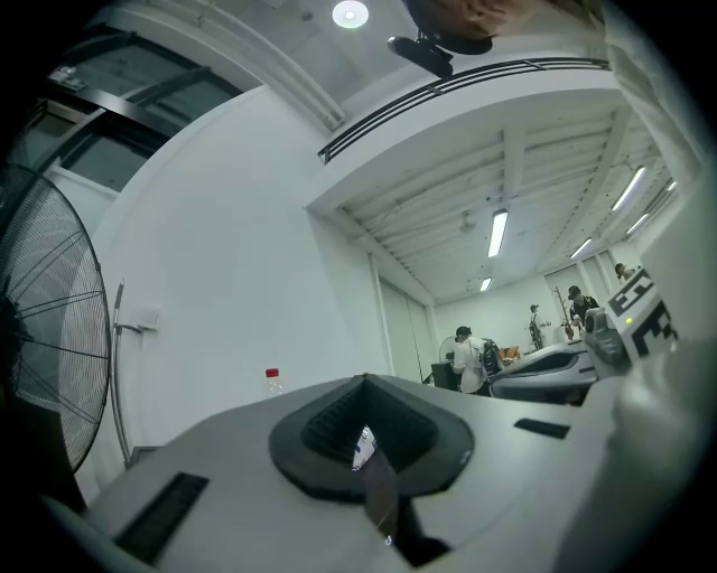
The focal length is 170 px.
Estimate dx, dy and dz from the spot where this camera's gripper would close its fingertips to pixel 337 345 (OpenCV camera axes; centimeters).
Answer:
(-18.7, 38.7, 115.9)

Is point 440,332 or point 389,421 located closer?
point 389,421

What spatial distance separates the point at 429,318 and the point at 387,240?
3471 millimetres

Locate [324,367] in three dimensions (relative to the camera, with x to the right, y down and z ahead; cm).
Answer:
(-25.0, 54.2, 108.4)

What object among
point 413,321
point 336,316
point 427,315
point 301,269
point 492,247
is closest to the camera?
point 301,269

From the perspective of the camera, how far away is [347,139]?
171.5 cm

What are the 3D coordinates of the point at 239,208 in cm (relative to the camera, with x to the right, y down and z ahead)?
(-75.6, -50.0, 86.1)

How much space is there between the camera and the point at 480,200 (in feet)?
5.705

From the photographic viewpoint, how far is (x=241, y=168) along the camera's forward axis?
911mm

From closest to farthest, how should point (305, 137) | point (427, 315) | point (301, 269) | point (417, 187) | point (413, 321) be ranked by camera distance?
point (301, 269) < point (417, 187) < point (305, 137) < point (413, 321) < point (427, 315)

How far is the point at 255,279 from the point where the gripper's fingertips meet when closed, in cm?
97.3

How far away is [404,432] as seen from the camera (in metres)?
0.067

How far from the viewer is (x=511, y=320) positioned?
407.0 centimetres

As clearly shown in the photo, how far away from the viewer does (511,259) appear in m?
3.305

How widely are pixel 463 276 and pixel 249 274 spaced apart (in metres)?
4.528

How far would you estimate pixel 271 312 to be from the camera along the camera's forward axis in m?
0.894

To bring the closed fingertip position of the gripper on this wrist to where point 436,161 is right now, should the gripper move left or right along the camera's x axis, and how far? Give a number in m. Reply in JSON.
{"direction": "right", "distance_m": 0.711}

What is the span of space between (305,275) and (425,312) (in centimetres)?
456.4

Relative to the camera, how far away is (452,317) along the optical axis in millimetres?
5021

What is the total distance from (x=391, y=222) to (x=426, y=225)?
0.518 meters

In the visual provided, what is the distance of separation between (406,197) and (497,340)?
16.611ft

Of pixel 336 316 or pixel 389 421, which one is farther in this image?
pixel 336 316

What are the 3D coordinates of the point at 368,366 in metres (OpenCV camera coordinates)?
(0.068, 0.735, 1.509)

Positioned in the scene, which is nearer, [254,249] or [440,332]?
[254,249]

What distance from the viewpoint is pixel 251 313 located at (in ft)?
2.596

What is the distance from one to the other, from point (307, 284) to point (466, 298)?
5353 millimetres

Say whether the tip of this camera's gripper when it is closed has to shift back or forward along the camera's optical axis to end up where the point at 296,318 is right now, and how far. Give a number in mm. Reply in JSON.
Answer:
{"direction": "forward", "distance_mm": 920}
